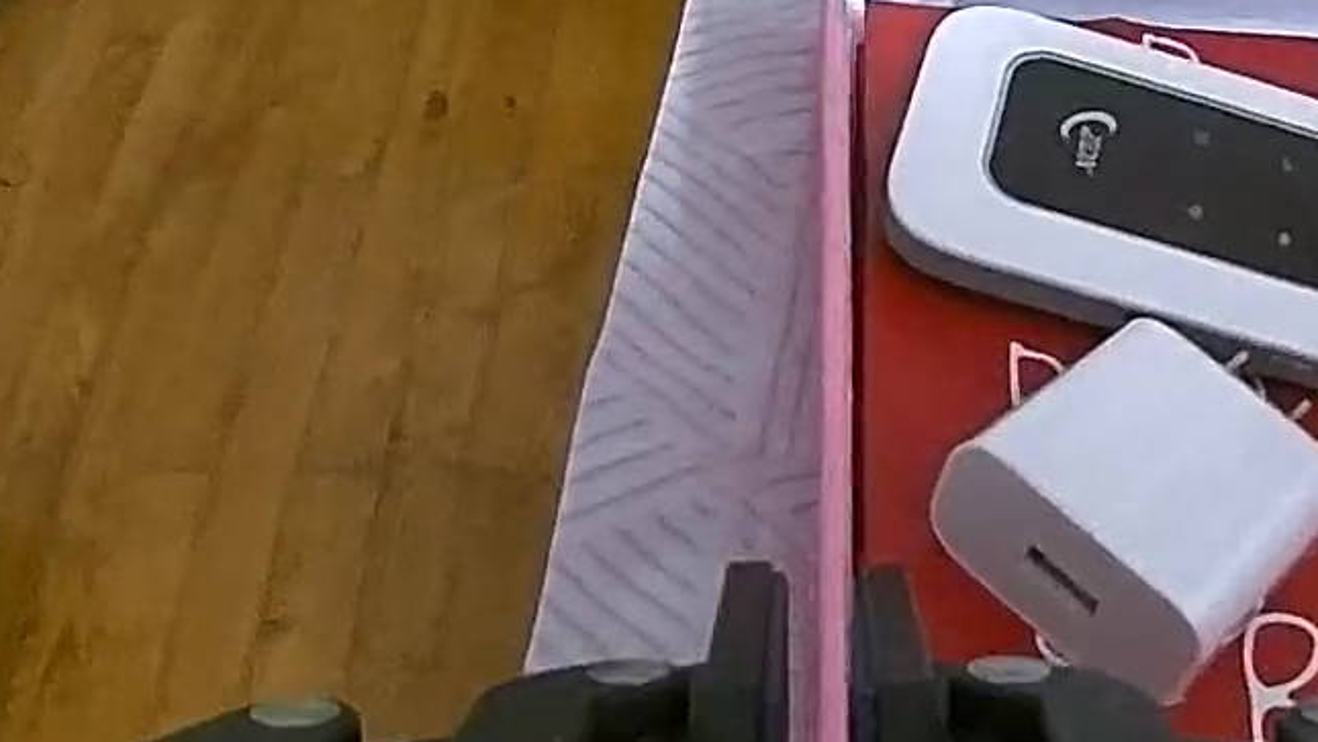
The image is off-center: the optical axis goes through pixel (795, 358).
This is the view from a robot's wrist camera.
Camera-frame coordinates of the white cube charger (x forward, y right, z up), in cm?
[19.4, 4.4, -3.4]

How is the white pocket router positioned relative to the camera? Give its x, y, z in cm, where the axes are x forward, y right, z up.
[24.0, 5.9, 0.5]

